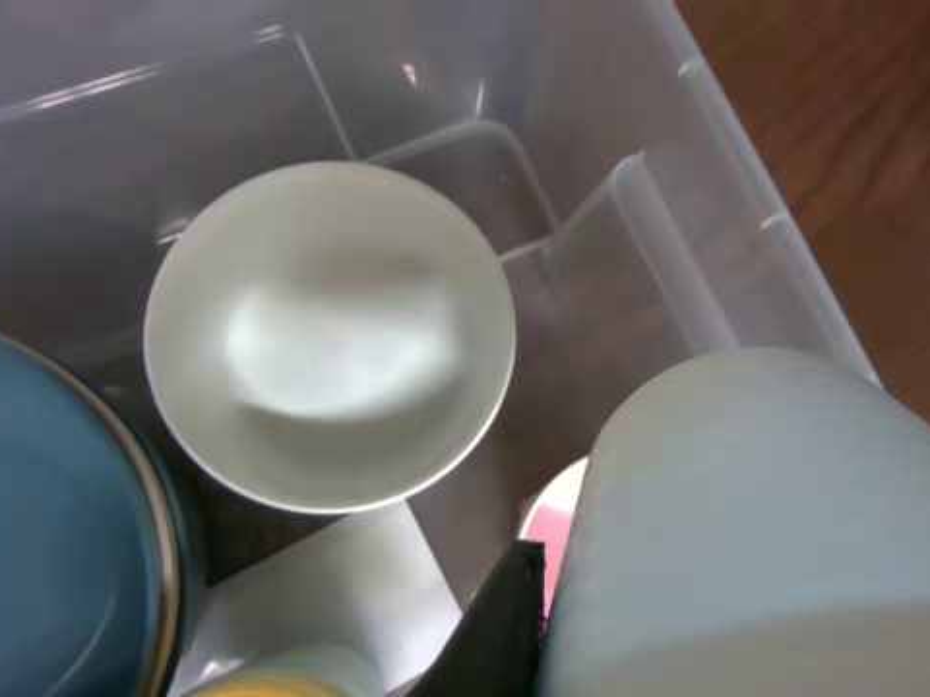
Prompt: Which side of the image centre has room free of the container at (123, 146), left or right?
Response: right

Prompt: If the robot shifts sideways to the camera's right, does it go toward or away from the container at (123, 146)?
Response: away from

